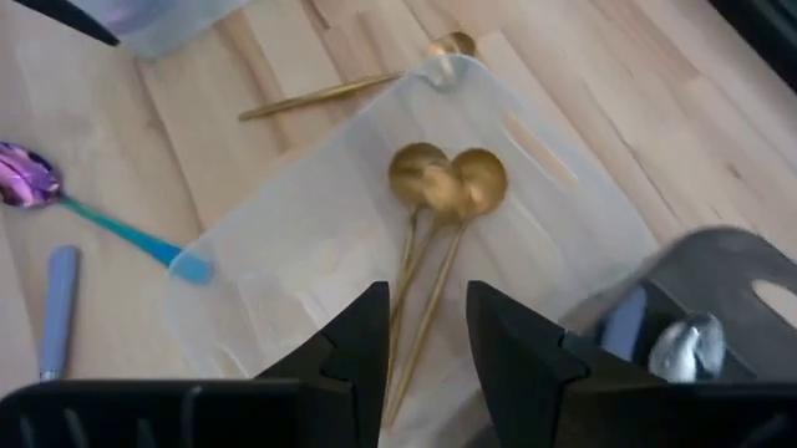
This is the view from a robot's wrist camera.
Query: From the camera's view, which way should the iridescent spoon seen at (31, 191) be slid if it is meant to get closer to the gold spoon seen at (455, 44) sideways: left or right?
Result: right
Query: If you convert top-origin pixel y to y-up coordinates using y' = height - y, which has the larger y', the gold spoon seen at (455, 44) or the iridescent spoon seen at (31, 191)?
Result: the gold spoon
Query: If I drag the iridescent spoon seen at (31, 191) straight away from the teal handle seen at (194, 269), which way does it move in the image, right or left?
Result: left
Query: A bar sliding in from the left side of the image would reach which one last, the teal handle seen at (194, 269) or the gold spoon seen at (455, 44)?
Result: the gold spoon
